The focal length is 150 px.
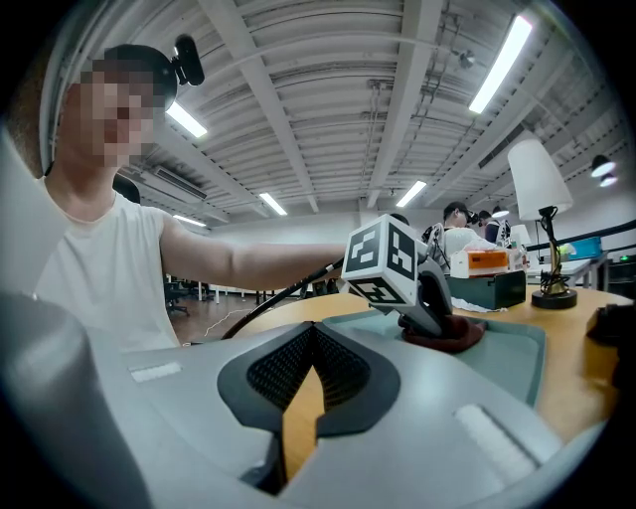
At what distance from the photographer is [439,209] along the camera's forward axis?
13.337 feet

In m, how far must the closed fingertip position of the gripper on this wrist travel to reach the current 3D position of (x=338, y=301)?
0.47

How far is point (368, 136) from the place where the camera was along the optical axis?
2.11m

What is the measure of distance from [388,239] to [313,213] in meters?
4.56

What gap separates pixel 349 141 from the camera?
225.6 centimetres

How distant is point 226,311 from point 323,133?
12.901 feet

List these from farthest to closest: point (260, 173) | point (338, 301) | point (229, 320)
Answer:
1. point (260, 173)
2. point (229, 320)
3. point (338, 301)

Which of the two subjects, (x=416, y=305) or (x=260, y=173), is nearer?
(x=416, y=305)

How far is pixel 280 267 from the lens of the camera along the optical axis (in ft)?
0.86

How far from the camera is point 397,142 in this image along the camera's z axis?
1.88 meters

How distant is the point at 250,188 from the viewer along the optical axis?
11.527 feet

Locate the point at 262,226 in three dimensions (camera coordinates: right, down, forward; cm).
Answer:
(-177.9, -84.0, 470.6)

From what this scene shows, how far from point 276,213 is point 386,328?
4.86m

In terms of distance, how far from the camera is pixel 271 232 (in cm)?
465.2

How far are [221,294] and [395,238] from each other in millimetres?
5726

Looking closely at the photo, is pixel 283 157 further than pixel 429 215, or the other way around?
pixel 429 215

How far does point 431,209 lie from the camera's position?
410.9 centimetres

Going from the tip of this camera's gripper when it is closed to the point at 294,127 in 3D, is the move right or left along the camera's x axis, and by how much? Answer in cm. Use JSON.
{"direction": "left", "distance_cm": 34.5}

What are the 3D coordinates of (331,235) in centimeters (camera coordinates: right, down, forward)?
(41.6, -49.8, 441.6)

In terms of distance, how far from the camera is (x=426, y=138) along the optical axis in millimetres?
1915

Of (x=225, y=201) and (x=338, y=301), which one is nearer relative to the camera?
(x=338, y=301)

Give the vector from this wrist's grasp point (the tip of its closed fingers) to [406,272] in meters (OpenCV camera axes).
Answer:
(0.099, -0.031, 0.033)

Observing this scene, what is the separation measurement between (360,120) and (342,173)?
4.529 ft

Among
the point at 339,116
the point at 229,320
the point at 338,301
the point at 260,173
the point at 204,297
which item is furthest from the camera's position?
the point at 204,297

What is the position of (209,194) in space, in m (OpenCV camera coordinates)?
(-3.007, -1.601, 3.504)

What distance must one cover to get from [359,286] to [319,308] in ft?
1.05

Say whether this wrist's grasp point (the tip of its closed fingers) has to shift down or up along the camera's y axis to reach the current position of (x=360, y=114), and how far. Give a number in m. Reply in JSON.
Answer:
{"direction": "up", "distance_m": 2.048}
